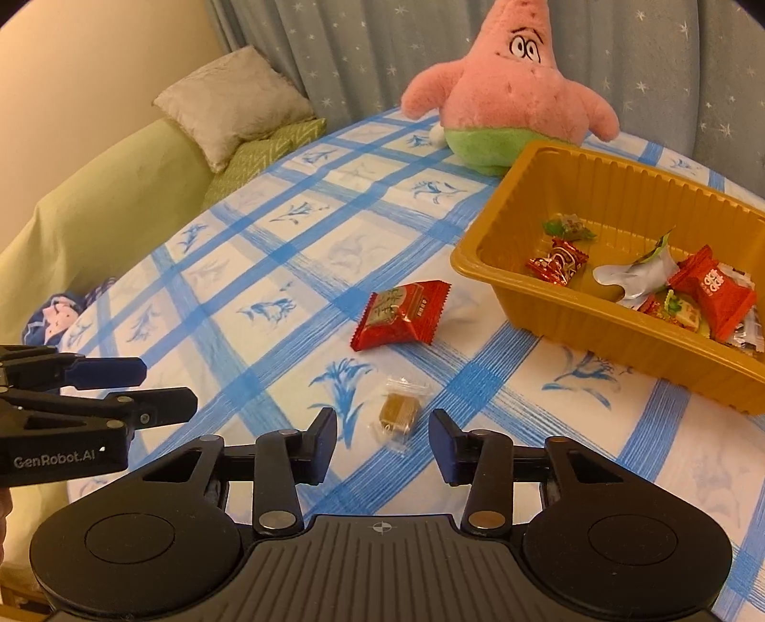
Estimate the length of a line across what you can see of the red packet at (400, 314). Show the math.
Real size ~ 3.7 cm
Endpoints: (397, 286), (403, 341)
Apparent size = sqrt((403 - 397)**2 + (341 - 286)**2) = 55 px
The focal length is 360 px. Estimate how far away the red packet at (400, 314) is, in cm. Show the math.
Depth = focal length * real size / apparent size = 360 * 3.7 / 55 = 24.2 cm
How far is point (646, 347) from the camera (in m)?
0.163
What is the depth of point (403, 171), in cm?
41.7
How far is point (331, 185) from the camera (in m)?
0.431
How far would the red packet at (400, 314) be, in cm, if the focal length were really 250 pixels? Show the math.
Depth = focal length * real size / apparent size = 250 * 3.7 / 55 = 16.8 cm
